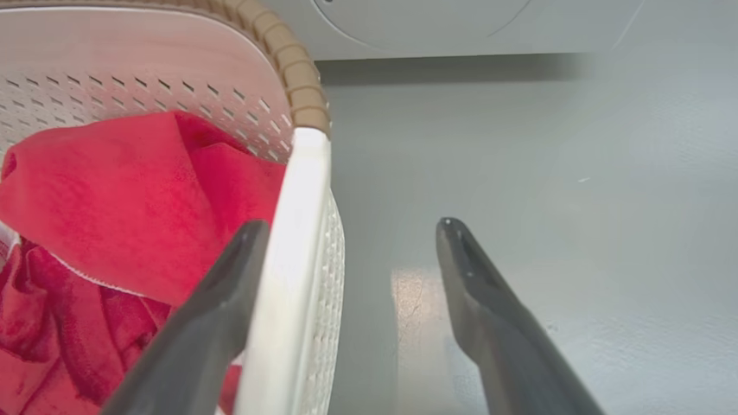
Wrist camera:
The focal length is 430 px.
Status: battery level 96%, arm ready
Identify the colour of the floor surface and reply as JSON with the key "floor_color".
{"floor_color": "gray"}
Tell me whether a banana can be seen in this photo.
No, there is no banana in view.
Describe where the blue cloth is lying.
The cloth is red, not blue; it's in the basket.
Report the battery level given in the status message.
96%
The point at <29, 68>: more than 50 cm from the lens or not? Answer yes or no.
no
